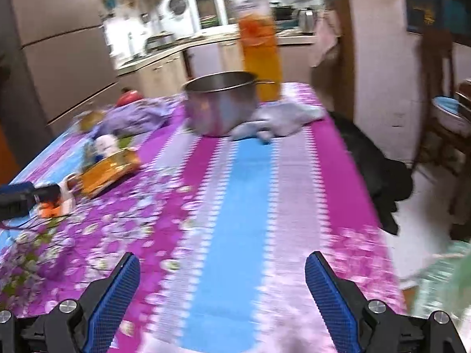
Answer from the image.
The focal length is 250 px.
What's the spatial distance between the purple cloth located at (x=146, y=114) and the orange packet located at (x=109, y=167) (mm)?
184 mm
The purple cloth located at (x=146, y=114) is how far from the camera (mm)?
It's roughly 502 mm from the lens.
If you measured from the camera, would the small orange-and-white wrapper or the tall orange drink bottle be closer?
Should be the small orange-and-white wrapper.
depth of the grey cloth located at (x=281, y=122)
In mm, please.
388 mm or so.
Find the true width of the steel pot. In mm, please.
It measures about 133 mm.
